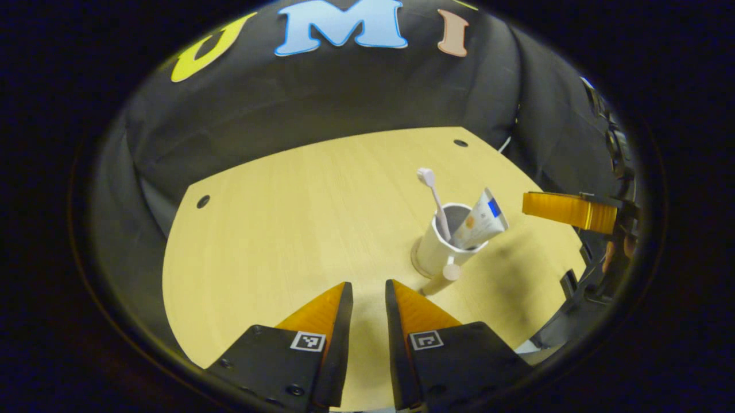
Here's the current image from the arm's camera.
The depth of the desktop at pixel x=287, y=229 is 35.4 cm.
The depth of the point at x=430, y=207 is 37.6 cm.
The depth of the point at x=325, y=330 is 7.3 cm.
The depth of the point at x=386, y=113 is 55.2 cm.
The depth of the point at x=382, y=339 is 20.6 cm.
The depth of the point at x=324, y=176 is 46.5 cm.
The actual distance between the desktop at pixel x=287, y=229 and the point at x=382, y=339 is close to 29.3 cm.
